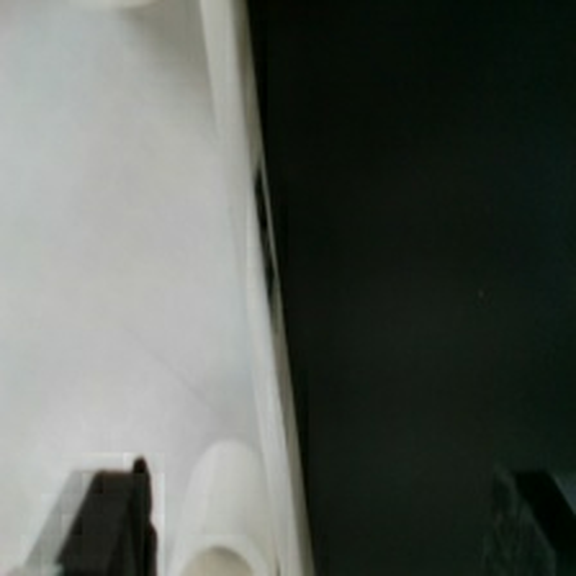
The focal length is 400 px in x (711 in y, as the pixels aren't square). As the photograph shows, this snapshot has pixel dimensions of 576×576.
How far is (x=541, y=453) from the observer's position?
0.474 feet

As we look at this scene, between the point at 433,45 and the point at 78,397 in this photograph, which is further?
the point at 78,397

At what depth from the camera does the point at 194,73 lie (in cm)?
11.5

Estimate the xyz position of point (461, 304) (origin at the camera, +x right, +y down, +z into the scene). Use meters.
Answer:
(0.055, 0.004, 0.133)

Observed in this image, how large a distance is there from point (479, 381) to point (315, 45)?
3.31 inches

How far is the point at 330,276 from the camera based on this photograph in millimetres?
131

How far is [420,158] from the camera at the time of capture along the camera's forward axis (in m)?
0.12

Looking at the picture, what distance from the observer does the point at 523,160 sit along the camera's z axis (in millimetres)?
122

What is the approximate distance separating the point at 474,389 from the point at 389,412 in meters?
0.03

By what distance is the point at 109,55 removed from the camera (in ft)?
0.38

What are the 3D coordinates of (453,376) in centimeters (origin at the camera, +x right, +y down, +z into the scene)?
(5.5, 1.8, 13.8)

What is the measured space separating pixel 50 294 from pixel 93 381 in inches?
0.83

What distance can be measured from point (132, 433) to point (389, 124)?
0.340 feet

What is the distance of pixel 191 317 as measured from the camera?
13.2cm

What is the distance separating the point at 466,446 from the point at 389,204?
0.193 ft

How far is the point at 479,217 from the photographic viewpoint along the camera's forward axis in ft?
0.41

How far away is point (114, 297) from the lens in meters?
0.13

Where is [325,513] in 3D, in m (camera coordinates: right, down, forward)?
(0.012, 0.048, 0.151)

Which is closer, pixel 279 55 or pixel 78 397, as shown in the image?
pixel 279 55
